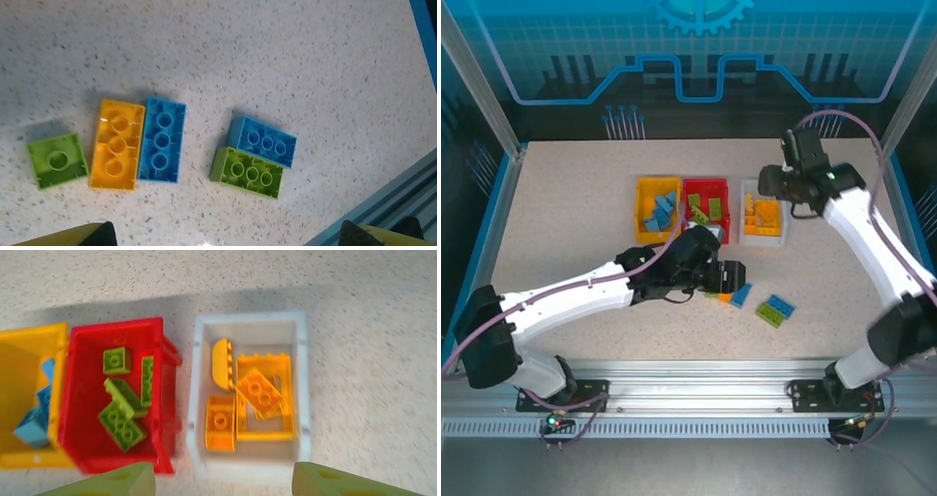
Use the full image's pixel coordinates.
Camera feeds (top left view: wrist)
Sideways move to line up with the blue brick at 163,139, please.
5.2 cm to the left.

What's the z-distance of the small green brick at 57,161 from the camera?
~20.9 cm.

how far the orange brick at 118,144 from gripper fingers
~15.8 cm.

